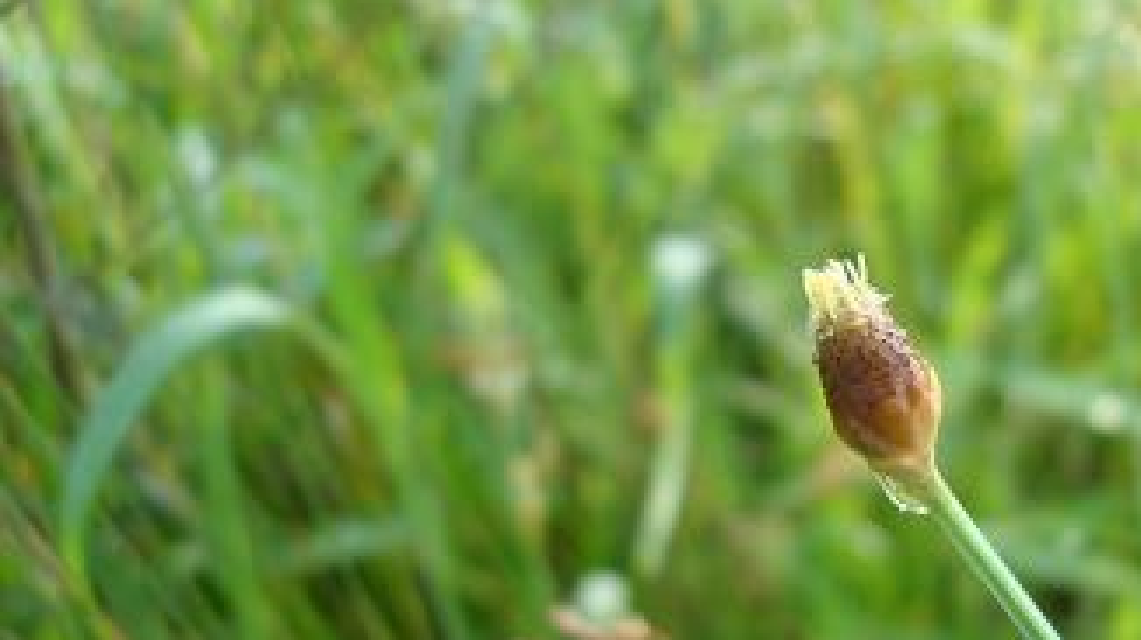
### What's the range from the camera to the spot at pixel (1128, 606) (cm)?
It's about 55cm away.

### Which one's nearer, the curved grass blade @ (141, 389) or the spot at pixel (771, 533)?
The curved grass blade @ (141, 389), it seems.

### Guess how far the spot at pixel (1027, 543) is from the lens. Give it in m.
The depth is 0.56m.

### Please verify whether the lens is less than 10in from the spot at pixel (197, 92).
No

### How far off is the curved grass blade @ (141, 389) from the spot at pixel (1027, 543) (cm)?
roughly 19cm

